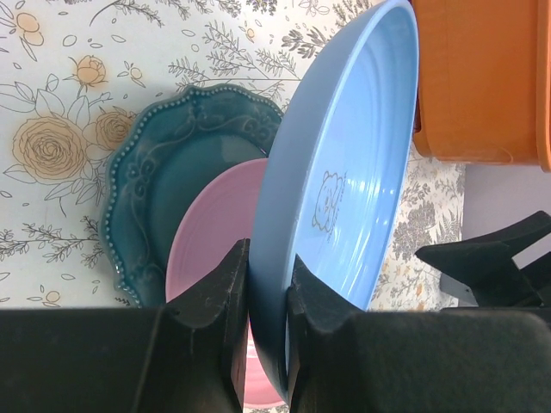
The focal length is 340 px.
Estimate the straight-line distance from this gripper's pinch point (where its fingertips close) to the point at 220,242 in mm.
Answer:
122

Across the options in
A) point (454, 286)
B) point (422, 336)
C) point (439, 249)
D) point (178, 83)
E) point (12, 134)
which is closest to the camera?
point (422, 336)

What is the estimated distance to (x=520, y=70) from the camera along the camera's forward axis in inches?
15.00

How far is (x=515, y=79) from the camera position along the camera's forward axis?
387 mm

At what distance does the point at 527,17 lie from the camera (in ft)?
1.19

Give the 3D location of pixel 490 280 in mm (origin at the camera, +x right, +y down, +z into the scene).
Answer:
(223, 71, 336)

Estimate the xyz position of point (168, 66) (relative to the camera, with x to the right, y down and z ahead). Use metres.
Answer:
(-0.075, -0.107, 0.250)

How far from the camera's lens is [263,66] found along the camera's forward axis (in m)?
0.31

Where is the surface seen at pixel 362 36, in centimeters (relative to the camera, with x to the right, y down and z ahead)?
(3.0, -5.5, 10.7)

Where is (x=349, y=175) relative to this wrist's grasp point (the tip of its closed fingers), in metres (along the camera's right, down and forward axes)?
(0.054, -0.040, 0.069)

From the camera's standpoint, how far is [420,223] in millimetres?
564

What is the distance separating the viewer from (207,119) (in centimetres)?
25.7

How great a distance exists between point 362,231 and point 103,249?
0.582 ft

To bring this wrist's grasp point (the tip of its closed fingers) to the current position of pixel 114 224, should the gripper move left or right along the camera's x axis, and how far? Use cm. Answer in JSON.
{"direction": "left", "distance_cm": 9.5}

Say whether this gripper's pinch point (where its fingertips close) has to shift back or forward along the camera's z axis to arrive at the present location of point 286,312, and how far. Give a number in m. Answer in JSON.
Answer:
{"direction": "back", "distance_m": 0.053}

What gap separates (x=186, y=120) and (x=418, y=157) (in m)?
0.42

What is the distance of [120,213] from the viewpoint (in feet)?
0.70

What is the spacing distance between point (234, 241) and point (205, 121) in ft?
0.32

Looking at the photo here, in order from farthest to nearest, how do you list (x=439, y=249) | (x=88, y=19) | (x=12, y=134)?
(x=439, y=249)
(x=88, y=19)
(x=12, y=134)

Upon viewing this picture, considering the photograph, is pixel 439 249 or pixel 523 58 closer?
pixel 439 249

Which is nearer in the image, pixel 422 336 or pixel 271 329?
pixel 422 336

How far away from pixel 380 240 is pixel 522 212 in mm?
583

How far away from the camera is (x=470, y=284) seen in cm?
34.7

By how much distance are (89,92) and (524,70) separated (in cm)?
44.4

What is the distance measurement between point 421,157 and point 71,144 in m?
0.50

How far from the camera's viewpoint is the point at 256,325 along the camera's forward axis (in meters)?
0.11

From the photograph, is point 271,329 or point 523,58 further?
point 523,58
